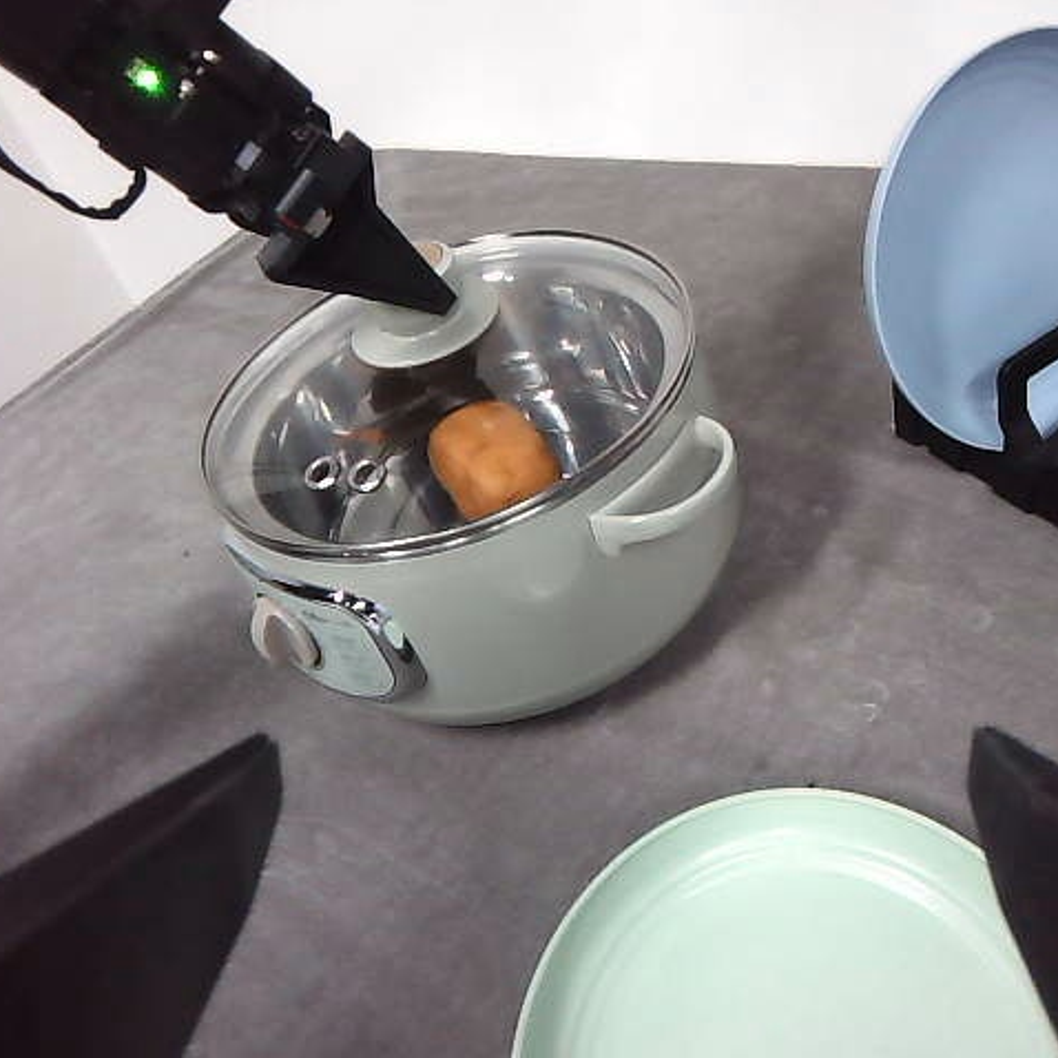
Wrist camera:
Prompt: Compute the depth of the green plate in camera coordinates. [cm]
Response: 38.0 centimetres

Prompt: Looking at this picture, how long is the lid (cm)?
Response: 23.4 centimetres

